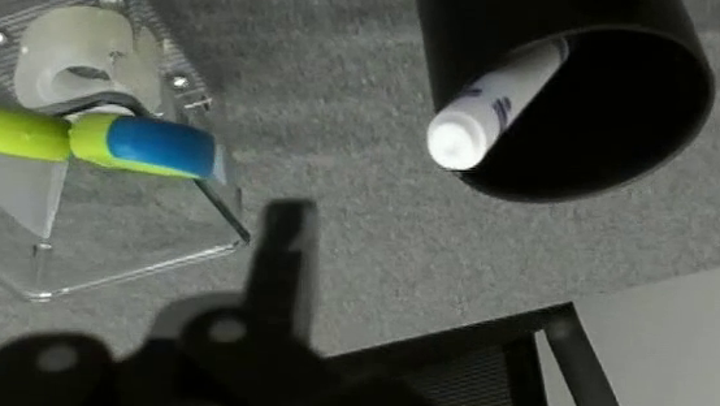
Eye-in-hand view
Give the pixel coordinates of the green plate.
This image doesn't seem to have a green plate in it.
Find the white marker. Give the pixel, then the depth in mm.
<501, 111>, 250 millimeters
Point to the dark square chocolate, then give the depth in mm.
This photo doesn't show any dark square chocolate.
